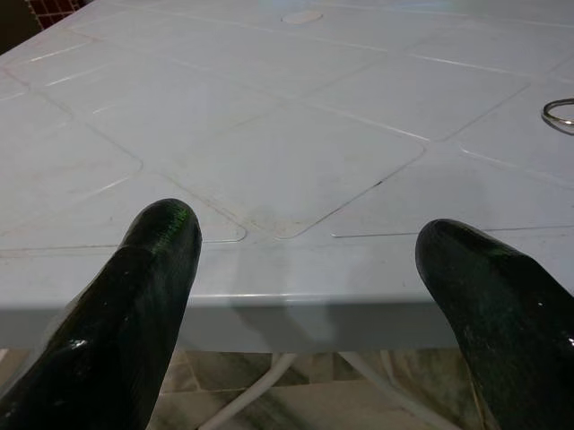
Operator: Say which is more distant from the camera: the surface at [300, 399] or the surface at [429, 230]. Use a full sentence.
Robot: Comparing the surface at [429, 230] and the surface at [300, 399], the more distant object is the surface at [300, 399].
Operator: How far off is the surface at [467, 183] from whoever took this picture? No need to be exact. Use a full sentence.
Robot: From the lens, the surface at [467, 183] is about 17 cm away.
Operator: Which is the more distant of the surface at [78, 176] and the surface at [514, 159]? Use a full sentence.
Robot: From the camera's viewpoint, the farther of the surface at [78, 176] and the surface at [514, 159] is the surface at [78, 176].
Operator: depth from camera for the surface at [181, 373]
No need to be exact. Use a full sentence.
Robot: The distance from the camera to the surface at [181, 373] is 86 cm.
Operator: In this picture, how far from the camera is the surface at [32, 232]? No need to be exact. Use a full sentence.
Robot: From where the picture was taken, the surface at [32, 232] is about 18 cm away.
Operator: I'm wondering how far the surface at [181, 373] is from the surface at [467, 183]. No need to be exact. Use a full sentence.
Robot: The surface at [467, 183] and the surface at [181, 373] are 86 cm apart.
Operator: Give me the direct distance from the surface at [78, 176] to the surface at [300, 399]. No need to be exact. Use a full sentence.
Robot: The 3D distance between the surface at [78, 176] and the surface at [300, 399] comes to 75 cm.
